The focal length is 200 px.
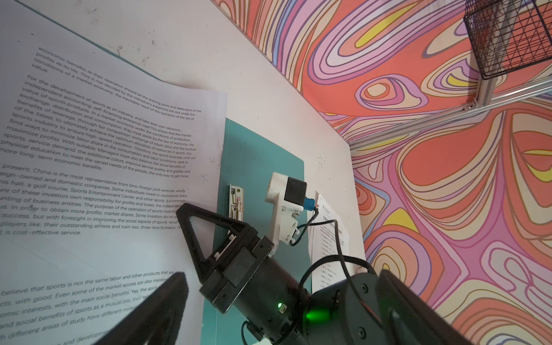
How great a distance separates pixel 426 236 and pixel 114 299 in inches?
33.13

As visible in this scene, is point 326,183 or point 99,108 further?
point 326,183

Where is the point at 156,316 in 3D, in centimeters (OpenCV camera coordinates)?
(-4.4, 4.9, 7.4)

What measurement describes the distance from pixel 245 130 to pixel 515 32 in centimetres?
61.1

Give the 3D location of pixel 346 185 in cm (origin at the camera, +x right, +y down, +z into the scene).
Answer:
(26.3, 4.4, 73.5)

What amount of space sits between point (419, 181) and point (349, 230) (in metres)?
0.33

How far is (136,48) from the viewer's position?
0.24m

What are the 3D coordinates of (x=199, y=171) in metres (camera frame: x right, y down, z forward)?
(-0.104, -0.002, 0.274)

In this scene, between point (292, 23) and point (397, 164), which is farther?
point (397, 164)

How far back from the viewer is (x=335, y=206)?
2.001 ft

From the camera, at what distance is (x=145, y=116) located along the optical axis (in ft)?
0.77

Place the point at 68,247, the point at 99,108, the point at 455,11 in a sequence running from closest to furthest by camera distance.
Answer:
1. the point at 68,247
2. the point at 99,108
3. the point at 455,11

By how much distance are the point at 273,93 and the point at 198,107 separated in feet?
0.74

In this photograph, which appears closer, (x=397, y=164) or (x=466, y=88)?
(x=466, y=88)

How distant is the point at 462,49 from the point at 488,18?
131mm

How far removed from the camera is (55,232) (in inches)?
6.42

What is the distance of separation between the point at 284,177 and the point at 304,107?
15.67 inches

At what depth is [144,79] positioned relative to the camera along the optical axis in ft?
0.80

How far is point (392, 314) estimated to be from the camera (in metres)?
0.08

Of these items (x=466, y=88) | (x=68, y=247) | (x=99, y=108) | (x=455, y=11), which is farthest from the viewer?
(x=466, y=88)

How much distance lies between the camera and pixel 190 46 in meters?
0.31

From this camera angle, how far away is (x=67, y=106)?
184 millimetres

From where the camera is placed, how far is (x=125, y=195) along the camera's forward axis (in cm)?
20.4
